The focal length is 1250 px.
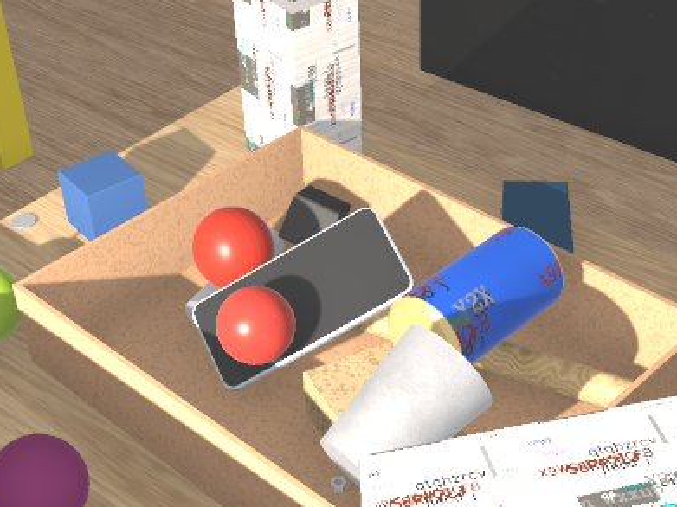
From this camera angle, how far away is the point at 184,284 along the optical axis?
1.029 metres

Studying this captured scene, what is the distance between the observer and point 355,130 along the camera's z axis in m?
1.147

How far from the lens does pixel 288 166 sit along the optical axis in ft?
3.577

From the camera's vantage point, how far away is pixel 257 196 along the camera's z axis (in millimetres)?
1075

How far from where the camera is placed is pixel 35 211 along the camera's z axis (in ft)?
3.705

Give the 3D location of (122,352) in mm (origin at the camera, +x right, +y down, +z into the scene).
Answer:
(-168, 76, 963)

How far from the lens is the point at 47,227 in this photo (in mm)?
1109

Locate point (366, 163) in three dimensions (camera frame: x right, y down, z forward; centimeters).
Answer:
(2.3, -7.4, 104.1)

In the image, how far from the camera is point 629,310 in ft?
2.962

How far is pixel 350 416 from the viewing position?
76.5 cm

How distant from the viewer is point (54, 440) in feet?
2.641
